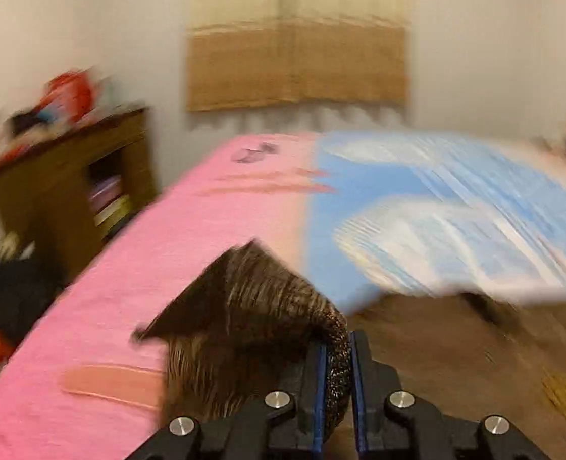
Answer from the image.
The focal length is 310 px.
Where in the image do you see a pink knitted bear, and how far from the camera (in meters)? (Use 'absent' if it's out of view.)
absent
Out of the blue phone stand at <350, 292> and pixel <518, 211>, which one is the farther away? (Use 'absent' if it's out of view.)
absent
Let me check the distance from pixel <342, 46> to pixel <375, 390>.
1.934 m
